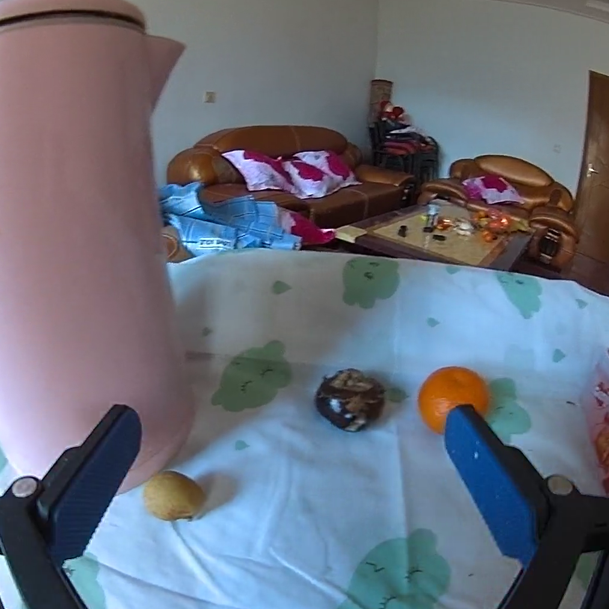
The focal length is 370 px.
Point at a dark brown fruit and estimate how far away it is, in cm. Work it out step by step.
Position in the image: (350, 398)
Edges: (319, 386), (382, 413)
Apparent size = √((382 - 319)² + (413 - 386)²) = 69 px
Physical size ≈ 4.2 cm
Depth = focal length · physical size / apparent size = 370 · 4.2 / 69 = 22.5 cm
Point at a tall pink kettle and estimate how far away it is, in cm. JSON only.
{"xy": [42, 228], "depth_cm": 10.8}
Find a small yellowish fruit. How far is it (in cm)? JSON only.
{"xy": [174, 495], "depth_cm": 14.7}
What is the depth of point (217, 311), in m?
0.272
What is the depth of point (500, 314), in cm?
25.9
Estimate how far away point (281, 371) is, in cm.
25.0
